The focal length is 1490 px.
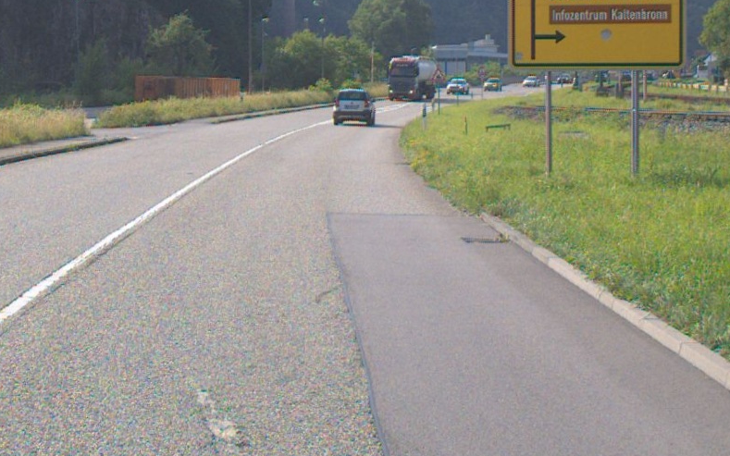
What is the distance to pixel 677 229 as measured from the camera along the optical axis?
1451cm

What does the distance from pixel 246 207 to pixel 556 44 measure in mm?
5001

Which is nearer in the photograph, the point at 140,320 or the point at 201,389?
the point at 201,389

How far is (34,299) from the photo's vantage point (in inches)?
443

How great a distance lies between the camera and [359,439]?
6952mm

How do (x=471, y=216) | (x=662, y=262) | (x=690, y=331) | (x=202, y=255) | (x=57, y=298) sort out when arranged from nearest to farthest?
1. (x=690, y=331)
2. (x=57, y=298)
3. (x=662, y=262)
4. (x=202, y=255)
5. (x=471, y=216)

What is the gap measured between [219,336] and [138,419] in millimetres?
2379

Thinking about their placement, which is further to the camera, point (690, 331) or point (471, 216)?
point (471, 216)

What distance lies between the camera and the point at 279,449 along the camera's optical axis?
22.1ft

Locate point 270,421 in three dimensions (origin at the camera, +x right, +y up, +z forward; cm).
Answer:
(-46, -89, 731)

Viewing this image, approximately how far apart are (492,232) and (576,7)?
4996 mm

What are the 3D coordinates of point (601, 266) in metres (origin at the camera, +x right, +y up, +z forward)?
(2.00, -0.31, 12.83)

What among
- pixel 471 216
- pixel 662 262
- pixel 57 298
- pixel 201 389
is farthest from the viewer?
pixel 471 216

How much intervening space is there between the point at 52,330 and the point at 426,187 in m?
16.9

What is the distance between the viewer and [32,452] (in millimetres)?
6547

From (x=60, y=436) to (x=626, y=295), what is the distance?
564 centimetres

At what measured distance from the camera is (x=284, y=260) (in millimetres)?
14353

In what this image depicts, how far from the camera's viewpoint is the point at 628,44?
2146 cm

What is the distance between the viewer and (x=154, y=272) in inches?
513

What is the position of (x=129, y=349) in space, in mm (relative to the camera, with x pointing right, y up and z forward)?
(-1440, -706, 9183)

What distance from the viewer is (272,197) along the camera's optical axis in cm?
2306

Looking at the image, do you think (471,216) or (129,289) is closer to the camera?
(129,289)

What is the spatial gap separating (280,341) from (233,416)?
6.92ft
